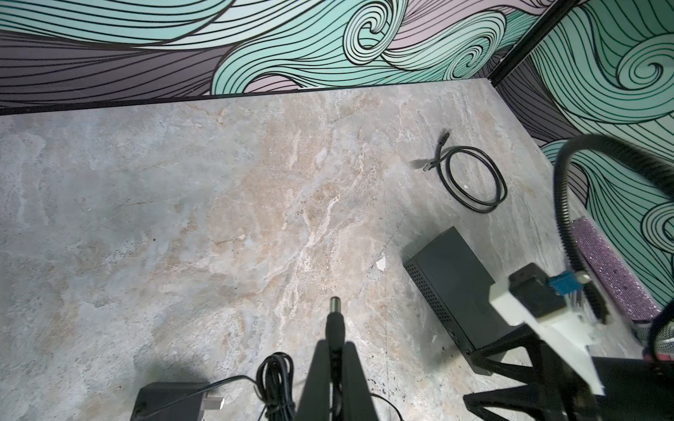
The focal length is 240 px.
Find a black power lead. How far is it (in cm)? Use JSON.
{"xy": [471, 151], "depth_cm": 50.6}
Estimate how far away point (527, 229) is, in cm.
45.9
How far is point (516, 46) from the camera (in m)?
0.62
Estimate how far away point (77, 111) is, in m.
0.29
